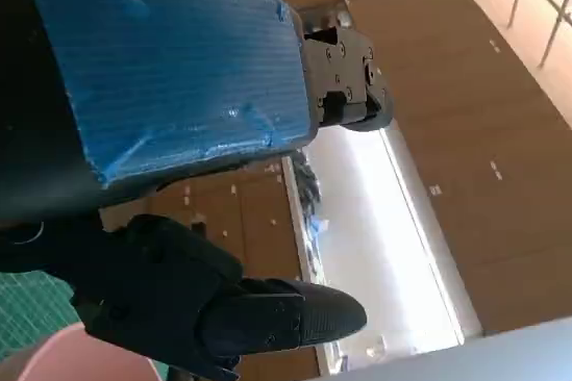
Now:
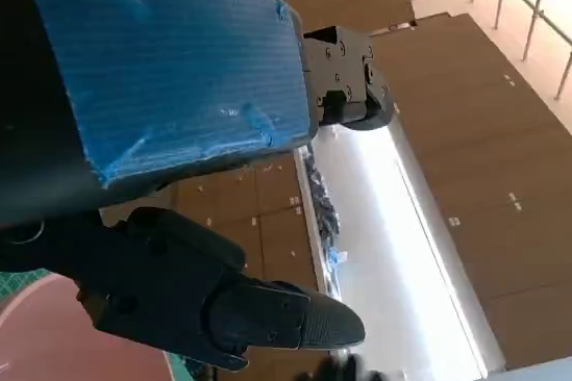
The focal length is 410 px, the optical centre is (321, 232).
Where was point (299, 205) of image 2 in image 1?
[280, 173]
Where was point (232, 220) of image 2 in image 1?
[212, 187]
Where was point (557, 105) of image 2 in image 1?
[541, 74]
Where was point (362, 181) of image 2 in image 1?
[344, 149]
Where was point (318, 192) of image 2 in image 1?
[299, 159]
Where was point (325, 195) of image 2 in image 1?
[306, 162]
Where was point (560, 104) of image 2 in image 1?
[543, 72]
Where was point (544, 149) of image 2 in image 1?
[526, 118]
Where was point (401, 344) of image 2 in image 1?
[381, 311]
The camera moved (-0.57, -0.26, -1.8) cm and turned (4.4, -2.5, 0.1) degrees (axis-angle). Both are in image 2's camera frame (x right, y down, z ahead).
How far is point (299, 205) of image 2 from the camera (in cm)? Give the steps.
Match in image 1: (280, 173)
Lens distortion: small
With the camera's turn undone = (280, 173) rotated by (-4.4, 2.5, -0.1) degrees = (298, 205)
Shift in x = 298 - 299 = -1 px, too small to triangulate
Depth by eye ≈ 241.9 cm
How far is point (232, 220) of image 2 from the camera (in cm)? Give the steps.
Match in image 1: (212, 187)
Lens distortion: small
With the camera's turn undone = (212, 187) rotated by (-4.4, 2.5, -0.1) degrees = (231, 219)
Shift in x = 231 - 232 = -1 px, too small to triangulate
Depth by eye ≈ 243.8 cm
